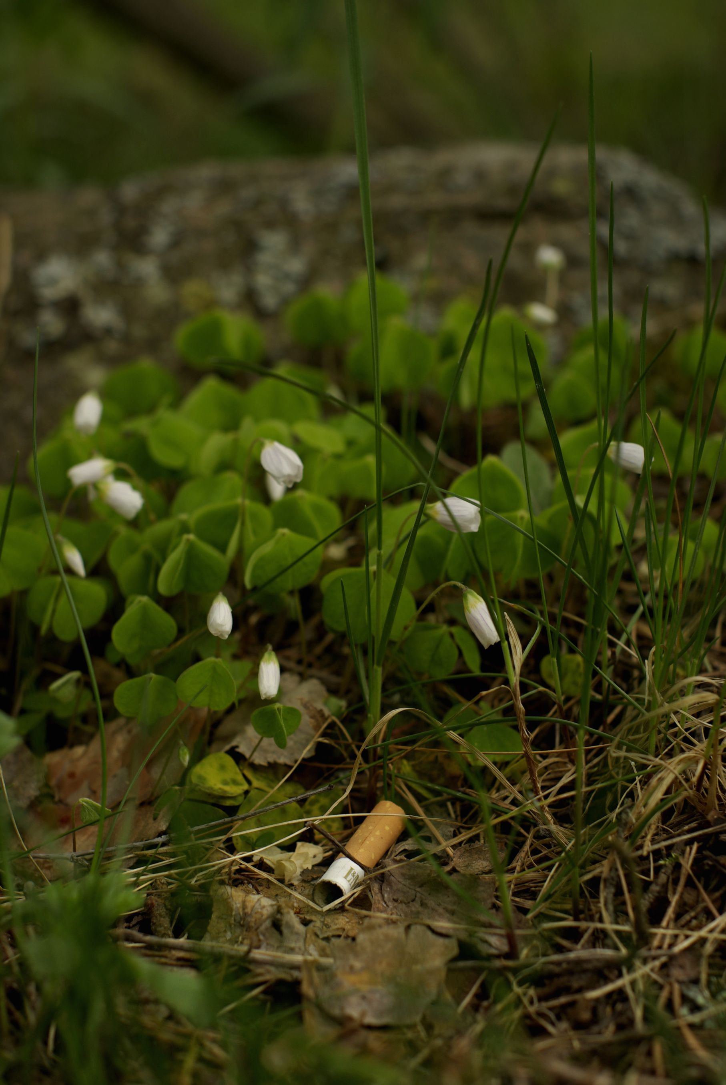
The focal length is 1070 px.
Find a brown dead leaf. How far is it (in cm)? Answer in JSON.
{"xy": [119, 763], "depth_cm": 27.7}
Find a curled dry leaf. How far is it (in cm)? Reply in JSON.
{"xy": [380, 975], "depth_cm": 21.0}
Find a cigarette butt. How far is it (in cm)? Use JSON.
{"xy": [361, 852], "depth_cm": 23.6}
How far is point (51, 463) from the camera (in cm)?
31.7
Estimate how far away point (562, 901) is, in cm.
22.3
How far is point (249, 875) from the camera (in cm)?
23.8
